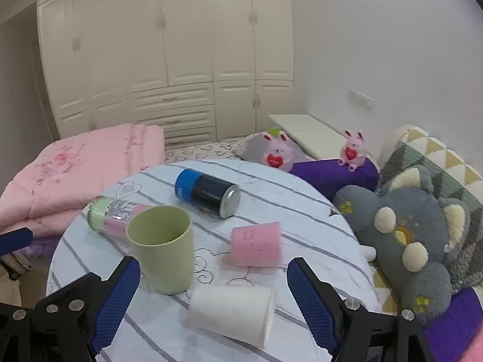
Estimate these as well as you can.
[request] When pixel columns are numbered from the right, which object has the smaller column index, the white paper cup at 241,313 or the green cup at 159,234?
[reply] the white paper cup
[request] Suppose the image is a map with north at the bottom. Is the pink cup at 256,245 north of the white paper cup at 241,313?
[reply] no
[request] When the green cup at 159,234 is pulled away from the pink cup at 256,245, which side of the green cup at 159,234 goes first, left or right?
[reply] left
